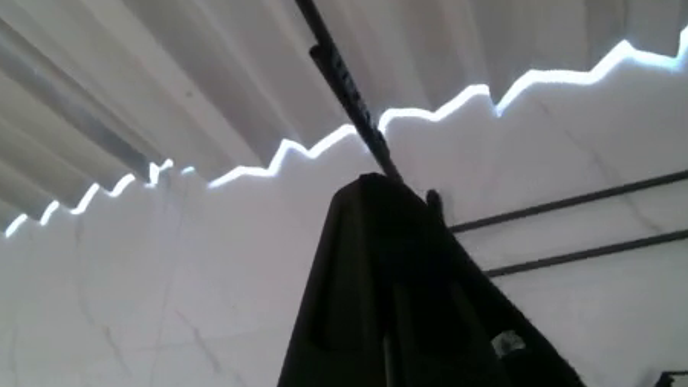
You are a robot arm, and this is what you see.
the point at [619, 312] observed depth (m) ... 1.06
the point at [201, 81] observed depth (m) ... 1.37
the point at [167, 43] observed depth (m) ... 1.26
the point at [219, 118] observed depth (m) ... 1.48
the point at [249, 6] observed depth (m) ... 1.22
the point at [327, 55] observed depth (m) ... 0.71
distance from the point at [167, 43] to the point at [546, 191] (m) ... 1.03
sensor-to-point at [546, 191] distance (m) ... 1.27
